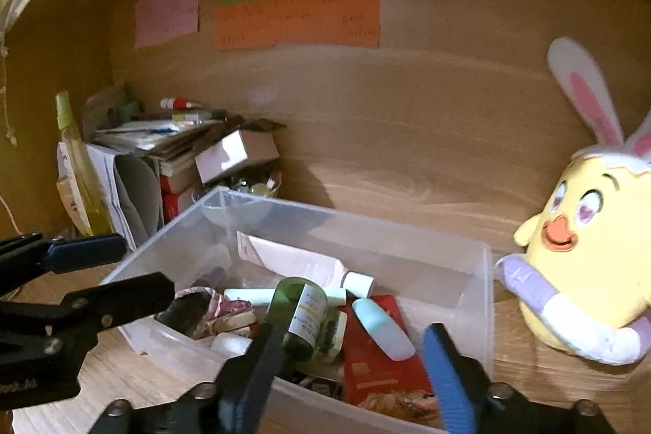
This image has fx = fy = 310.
Suppose a robot labels objects in order along a horizontal pass, and the green bottle seen at <298, 307> gets a later label than the yellow chick plush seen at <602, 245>. Did it start at the left or right?

Right.

Should someone behind the camera, looking the same way, grab the yellow chick plush with their left or right hand to avoid reaching across their body?

Right.

